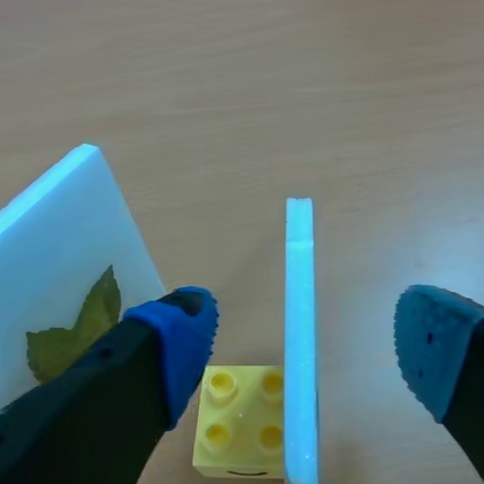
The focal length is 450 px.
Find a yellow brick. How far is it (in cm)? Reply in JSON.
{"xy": [239, 413], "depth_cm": 13.9}
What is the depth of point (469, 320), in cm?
10.3
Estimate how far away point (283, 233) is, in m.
0.19
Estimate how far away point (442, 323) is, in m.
0.11
